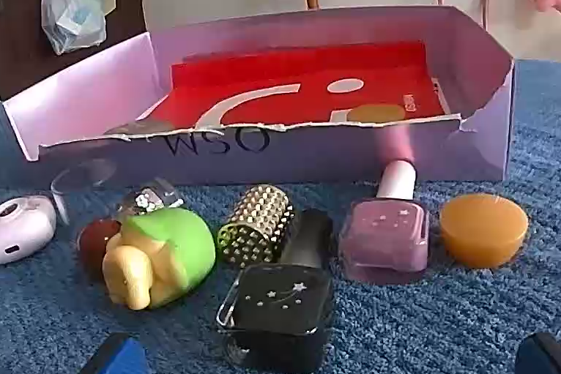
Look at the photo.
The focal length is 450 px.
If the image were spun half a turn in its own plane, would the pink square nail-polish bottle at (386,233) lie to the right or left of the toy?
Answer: left
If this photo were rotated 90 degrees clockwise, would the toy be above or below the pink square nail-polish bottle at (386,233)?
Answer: above
